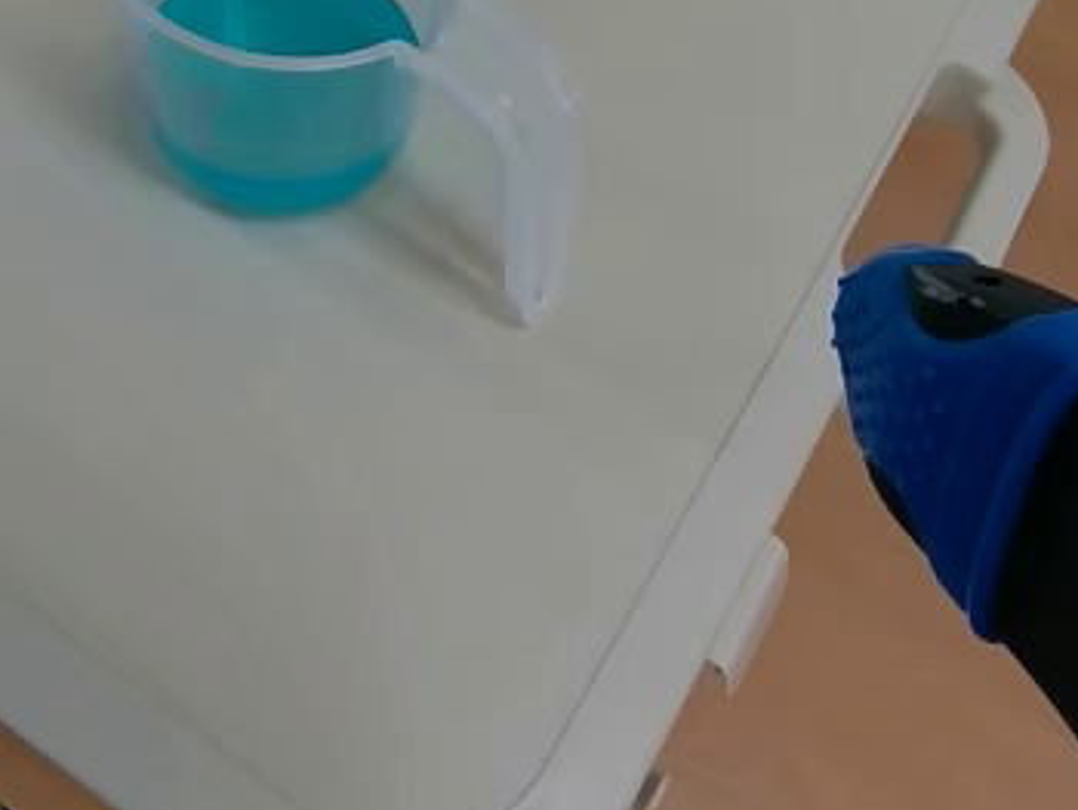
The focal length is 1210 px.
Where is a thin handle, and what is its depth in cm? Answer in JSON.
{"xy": [993, 109], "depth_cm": 42.4}
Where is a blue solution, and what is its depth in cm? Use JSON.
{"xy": [263, 140], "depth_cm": 30.7}
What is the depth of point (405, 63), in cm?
28.8
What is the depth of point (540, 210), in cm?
33.5
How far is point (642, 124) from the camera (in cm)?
37.7
